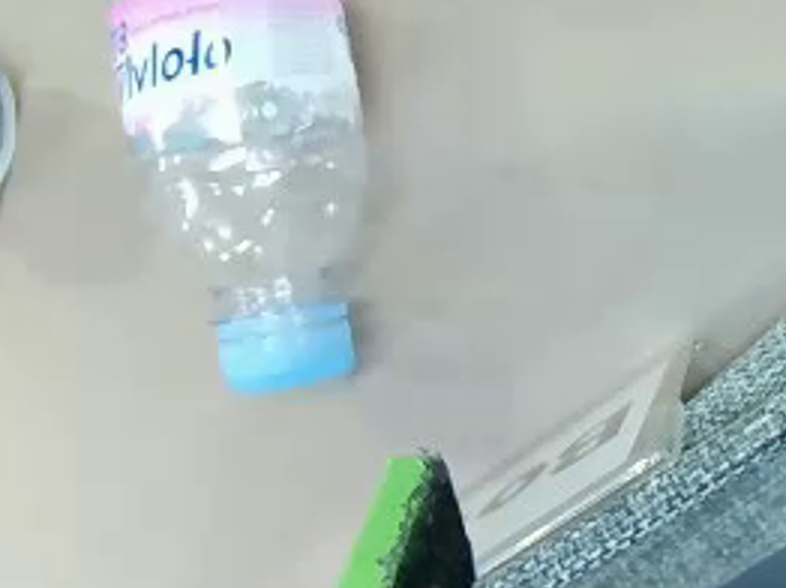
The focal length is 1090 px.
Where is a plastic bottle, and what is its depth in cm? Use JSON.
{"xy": [232, 34], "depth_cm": 22.8}
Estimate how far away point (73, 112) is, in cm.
30.1
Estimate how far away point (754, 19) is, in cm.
24.7
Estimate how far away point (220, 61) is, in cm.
22.8
